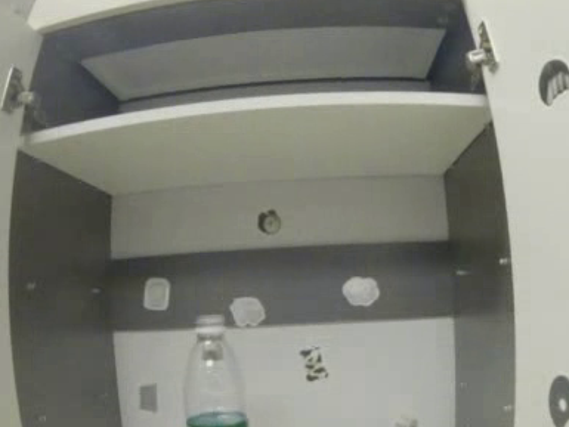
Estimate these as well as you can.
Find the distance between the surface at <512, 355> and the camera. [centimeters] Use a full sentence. From the lens, the surface at <512, 355> is about 43.4 cm away.
